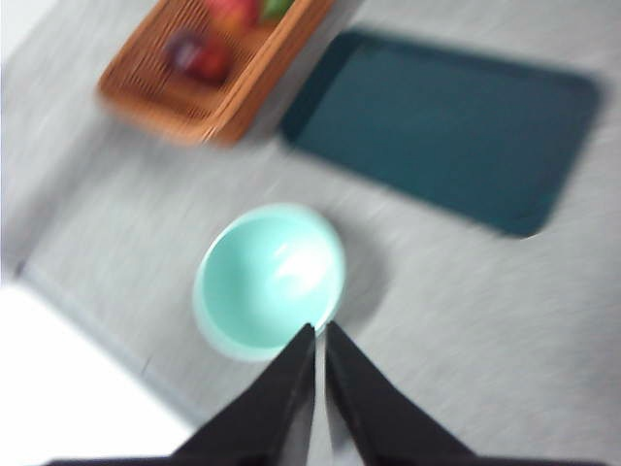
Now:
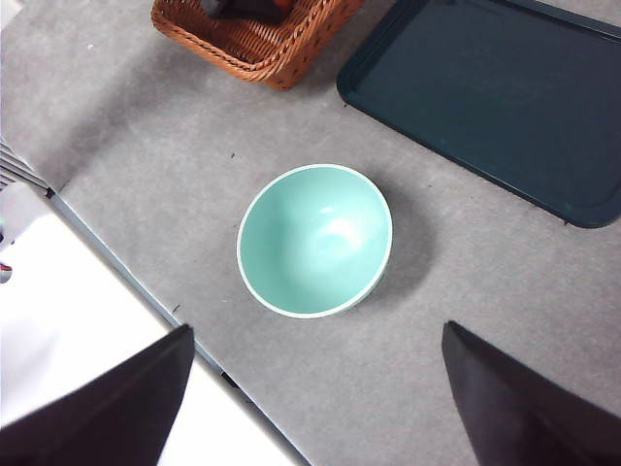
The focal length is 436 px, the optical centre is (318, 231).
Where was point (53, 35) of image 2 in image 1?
[9, 115]
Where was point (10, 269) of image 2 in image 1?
out of view
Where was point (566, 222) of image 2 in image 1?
[501, 234]
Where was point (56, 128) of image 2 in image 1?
[16, 204]
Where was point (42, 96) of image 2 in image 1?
[0, 175]
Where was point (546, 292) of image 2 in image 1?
[492, 302]
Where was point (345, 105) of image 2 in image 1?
[290, 151]
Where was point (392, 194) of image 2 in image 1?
[342, 228]
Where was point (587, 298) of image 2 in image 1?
[529, 303]
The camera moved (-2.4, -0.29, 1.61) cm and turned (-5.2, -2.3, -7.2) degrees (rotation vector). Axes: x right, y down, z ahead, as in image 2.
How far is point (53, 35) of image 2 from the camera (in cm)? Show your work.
In image 1: (9, 115)
Lens distortion: small
Corrected for the turn = (9, 115) rotated by (5.2, 2.3, 7.2) degrees = (44, 38)
Disparity in x = 44 − 53 = -9 px, too small to triangulate
Estimated depth ≈ 60.7 cm
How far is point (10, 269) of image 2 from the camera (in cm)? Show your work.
In image 1: out of view, so can't triangulate
Estimated depth ≈ 48.1 cm
